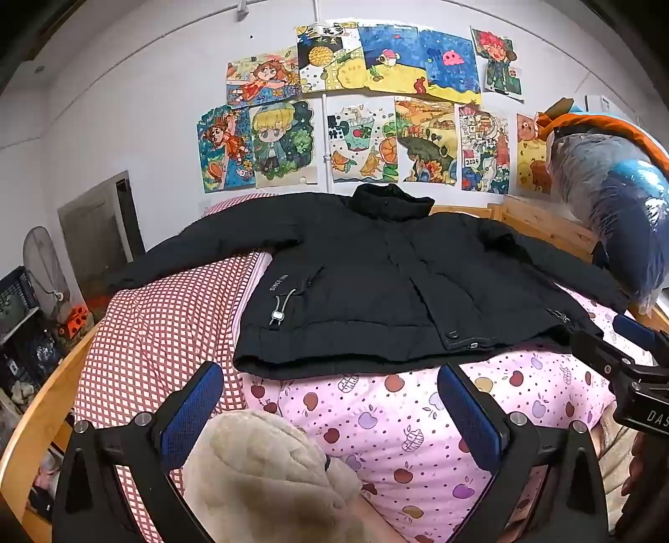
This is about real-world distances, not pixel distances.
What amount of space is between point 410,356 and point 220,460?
0.19m

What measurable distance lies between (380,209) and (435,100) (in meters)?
0.59

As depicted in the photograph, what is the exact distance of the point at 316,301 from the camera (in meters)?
0.27

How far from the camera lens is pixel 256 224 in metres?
0.49

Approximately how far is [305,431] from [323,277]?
0.593 feet

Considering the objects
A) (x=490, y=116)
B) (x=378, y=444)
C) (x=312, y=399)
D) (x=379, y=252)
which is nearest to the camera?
(x=378, y=444)

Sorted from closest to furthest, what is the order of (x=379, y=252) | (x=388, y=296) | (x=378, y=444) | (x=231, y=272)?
(x=378, y=444)
(x=388, y=296)
(x=231, y=272)
(x=379, y=252)

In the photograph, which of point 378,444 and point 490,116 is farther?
point 490,116

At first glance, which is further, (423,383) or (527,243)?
(527,243)

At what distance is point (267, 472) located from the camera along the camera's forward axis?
0.17 metres

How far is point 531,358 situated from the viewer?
0.21 metres

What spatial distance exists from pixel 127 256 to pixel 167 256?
1.02m

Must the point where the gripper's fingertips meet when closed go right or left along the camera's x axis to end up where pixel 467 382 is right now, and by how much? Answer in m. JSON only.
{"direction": "right", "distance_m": 0.052}

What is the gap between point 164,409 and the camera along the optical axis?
2.71 inches

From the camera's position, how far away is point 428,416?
0.19 m

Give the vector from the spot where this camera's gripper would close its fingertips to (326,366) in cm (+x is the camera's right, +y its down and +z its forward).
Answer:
(-0.3, 3.6, 10.3)

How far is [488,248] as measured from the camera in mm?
516

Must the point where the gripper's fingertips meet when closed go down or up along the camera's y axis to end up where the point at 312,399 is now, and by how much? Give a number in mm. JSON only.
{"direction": "down", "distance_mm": 72}

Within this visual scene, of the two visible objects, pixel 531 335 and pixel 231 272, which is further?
pixel 231 272

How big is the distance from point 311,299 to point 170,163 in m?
1.12

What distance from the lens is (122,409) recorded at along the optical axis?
197mm

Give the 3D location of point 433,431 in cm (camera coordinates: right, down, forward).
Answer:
(8.8, 12.1, 18.5)

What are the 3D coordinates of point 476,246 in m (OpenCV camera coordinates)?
(0.343, -0.103, 0.534)

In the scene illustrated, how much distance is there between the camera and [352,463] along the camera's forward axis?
7.91 inches

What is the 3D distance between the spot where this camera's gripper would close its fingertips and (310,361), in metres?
0.11

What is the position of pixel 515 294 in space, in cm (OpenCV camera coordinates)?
(22.5, 0.5, 25.6)

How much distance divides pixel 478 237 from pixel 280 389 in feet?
1.90
